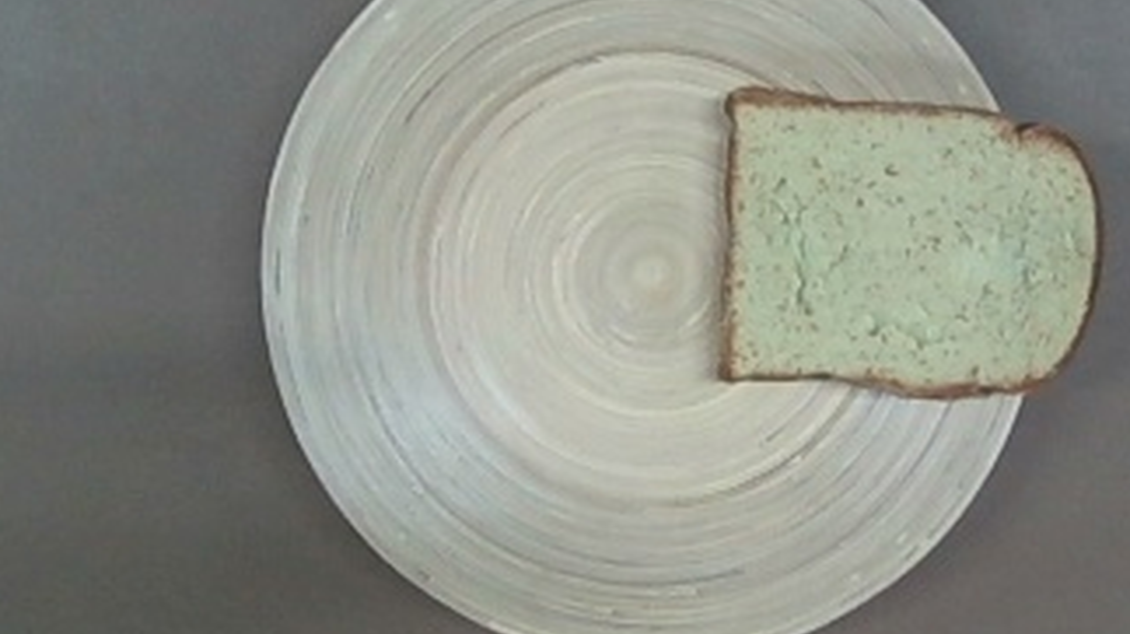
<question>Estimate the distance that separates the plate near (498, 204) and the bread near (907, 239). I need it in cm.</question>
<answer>16 cm</answer>
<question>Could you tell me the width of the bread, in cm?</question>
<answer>14 cm</answer>
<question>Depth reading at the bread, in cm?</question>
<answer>51 cm</answer>
